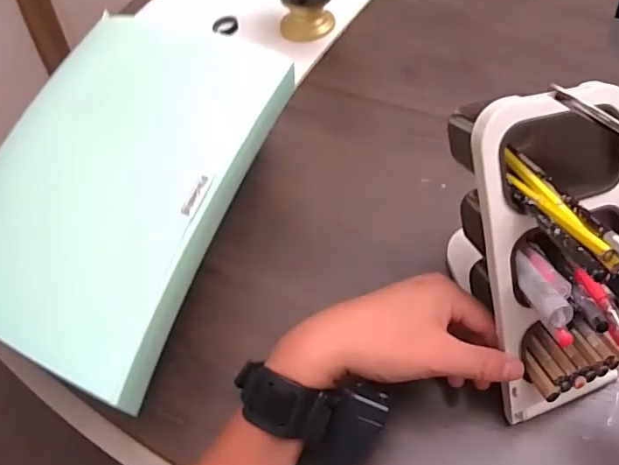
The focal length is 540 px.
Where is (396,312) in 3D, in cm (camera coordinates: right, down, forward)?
(5.1, 4.7, 31.3)

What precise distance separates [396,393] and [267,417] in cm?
11.7

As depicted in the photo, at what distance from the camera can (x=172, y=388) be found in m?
0.408

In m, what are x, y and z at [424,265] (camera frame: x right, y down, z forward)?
(0.097, 0.028, 0.447)

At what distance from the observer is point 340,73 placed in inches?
22.99

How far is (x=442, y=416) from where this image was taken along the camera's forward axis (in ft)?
1.216

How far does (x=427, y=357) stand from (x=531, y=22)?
511 millimetres

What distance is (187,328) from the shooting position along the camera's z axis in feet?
1.446

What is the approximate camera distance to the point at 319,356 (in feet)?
1.021

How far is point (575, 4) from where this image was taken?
633mm

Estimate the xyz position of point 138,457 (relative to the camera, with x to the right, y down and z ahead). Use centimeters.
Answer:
(-14.6, 17.0, 38.5)

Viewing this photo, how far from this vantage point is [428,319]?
1.029ft

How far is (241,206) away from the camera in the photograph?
1.633ft

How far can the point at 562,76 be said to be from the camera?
55.5cm
